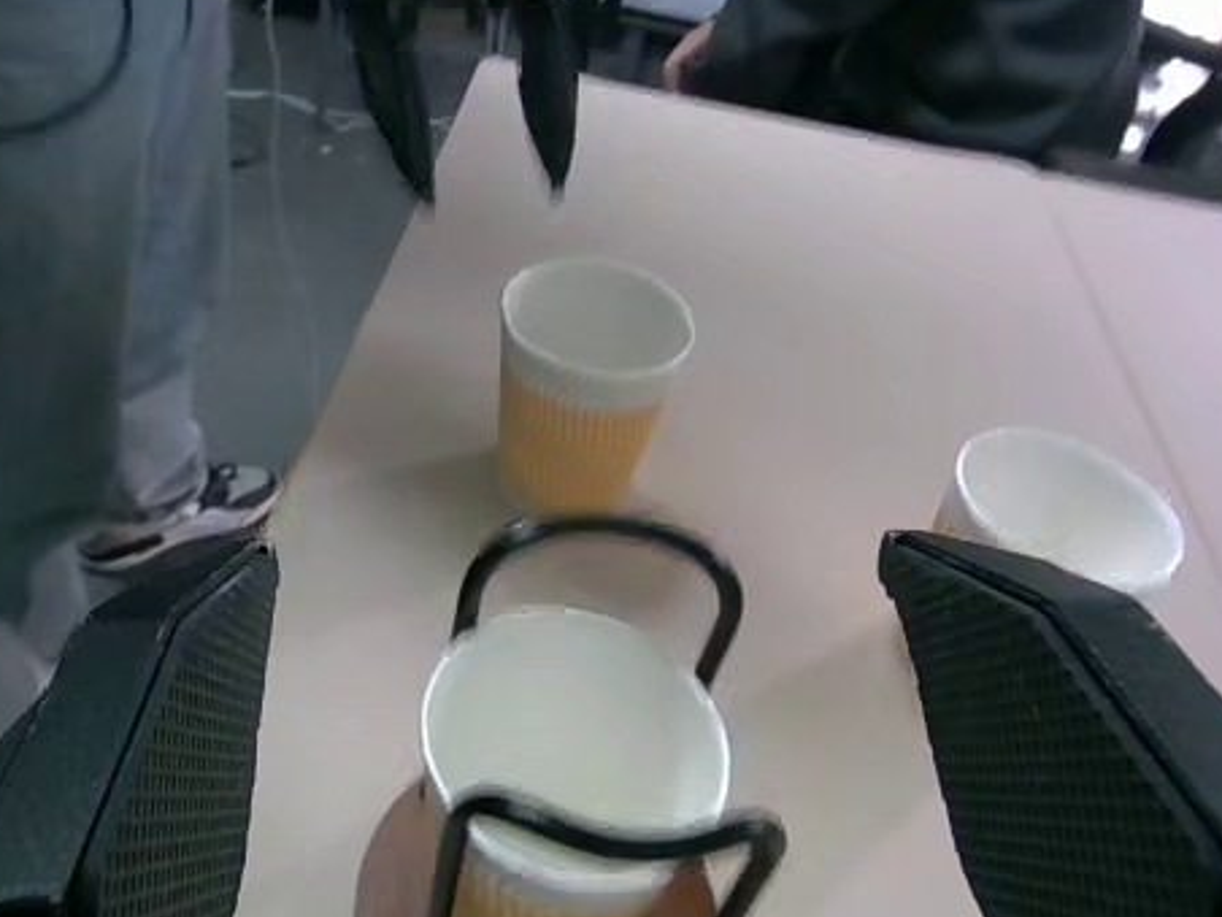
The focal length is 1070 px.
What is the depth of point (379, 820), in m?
0.316
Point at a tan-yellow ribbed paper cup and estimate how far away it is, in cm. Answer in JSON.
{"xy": [596, 331], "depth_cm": 41.8}
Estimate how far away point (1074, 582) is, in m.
0.083
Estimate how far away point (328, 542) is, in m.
0.406
